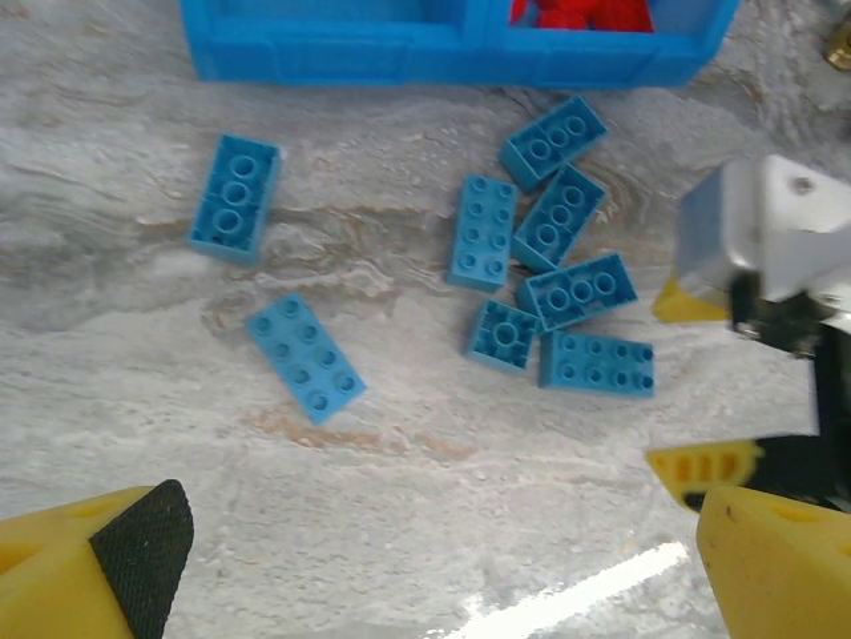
Q1. Suppose a half-photo thumbnail must exclude the studs-up brick at (297, 345). Which half, left or right, should it show?
A1. Right.

Q2. If you cut the photo in half but wanted to keep the studs-up brick at (297, 345), which half would you throw away, left or right?
A2. Right.

